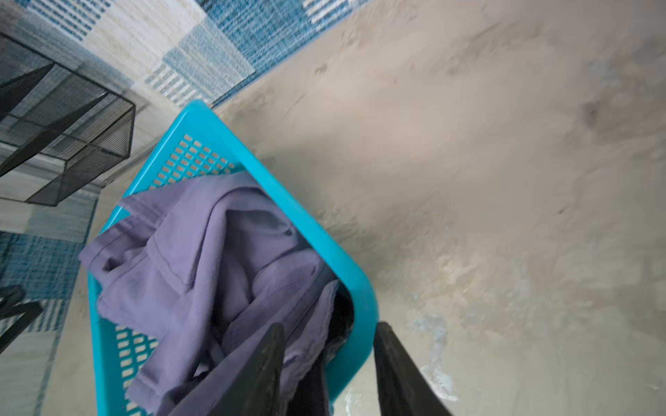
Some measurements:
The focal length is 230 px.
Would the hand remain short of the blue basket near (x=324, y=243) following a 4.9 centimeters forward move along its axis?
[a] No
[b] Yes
b
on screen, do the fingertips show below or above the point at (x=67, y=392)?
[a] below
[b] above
b
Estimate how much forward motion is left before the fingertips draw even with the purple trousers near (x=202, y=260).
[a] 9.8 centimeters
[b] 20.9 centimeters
a
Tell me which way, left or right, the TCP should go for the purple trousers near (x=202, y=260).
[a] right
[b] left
b
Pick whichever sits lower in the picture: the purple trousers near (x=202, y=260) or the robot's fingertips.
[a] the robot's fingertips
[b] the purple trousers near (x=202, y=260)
a
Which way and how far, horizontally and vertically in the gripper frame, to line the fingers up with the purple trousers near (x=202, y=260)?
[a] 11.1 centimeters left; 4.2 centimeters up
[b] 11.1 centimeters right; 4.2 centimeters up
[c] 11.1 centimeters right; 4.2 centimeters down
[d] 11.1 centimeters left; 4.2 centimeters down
d
